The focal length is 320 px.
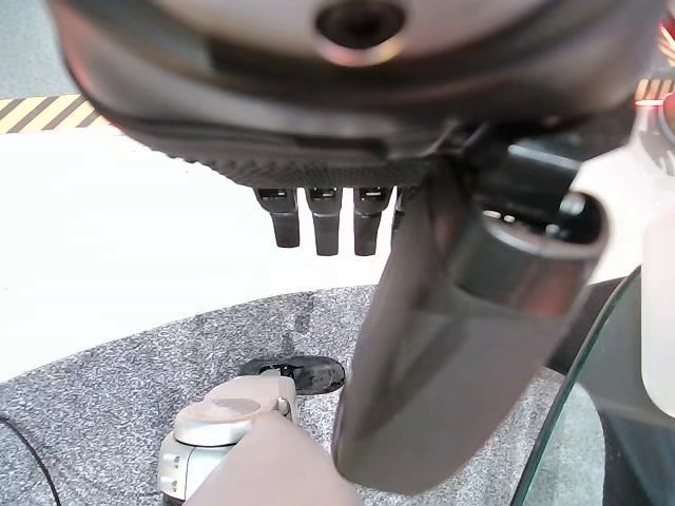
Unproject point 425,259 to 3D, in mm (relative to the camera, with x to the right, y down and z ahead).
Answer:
(14, -1, 62)

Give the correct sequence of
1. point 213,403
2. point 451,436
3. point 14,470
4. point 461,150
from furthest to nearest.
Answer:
point 14,470 > point 213,403 > point 451,436 > point 461,150

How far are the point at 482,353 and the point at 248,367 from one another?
571 millimetres

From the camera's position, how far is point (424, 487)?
0.338 feet

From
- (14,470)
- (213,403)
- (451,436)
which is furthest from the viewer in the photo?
(14,470)

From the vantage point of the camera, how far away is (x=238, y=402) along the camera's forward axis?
0.325 metres

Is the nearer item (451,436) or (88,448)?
(451,436)

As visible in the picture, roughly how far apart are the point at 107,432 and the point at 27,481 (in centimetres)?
12.4

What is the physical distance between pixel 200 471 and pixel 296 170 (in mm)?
283

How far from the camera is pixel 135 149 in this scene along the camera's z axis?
61.2cm

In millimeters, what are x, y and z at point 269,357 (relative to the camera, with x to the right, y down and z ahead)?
(-151, 168, 582)

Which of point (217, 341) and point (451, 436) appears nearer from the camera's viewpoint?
point (451, 436)

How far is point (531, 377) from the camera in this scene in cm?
6.6

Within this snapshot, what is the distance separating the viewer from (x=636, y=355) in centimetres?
33.2

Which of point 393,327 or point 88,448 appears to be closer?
point 393,327

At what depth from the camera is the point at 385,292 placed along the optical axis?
74 mm

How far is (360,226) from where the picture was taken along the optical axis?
156 mm

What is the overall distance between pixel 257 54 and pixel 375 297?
5.6cm

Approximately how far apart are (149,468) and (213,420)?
1.184 feet

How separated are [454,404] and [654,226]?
45.3cm

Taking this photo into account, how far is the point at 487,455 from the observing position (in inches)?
25.71

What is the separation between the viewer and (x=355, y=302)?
63.8 centimetres

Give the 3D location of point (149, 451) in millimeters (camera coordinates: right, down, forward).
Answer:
(-326, 299, 512)
